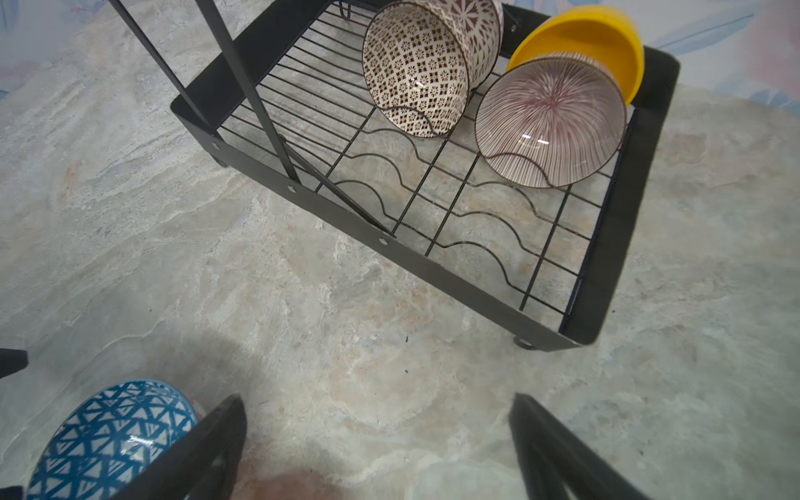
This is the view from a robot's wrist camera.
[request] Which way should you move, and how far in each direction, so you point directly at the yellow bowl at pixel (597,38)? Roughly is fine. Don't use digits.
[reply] Right by twenty centimetres, up by thirteen centimetres
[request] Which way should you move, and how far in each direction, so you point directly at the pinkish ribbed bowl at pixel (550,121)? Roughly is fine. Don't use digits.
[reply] Right by seventeen centimetres, up by seven centimetres
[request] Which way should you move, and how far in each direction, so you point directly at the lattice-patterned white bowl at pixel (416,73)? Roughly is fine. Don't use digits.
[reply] Right by five centimetres, up by eleven centimetres
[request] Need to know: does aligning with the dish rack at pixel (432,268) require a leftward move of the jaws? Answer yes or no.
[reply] No
